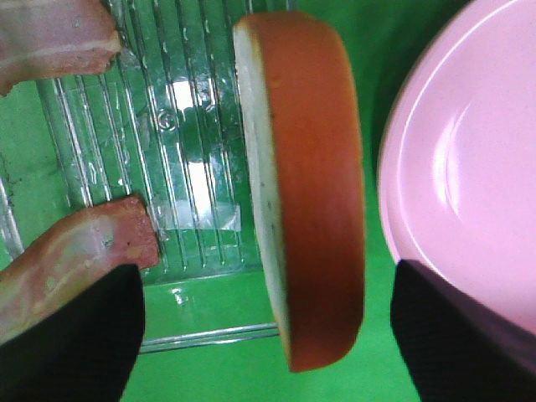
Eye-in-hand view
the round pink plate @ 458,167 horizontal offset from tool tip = right: 104 mm
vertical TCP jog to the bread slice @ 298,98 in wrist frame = up: 59 mm
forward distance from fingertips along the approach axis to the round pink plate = 108 mm
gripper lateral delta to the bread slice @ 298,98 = right: 6 mm
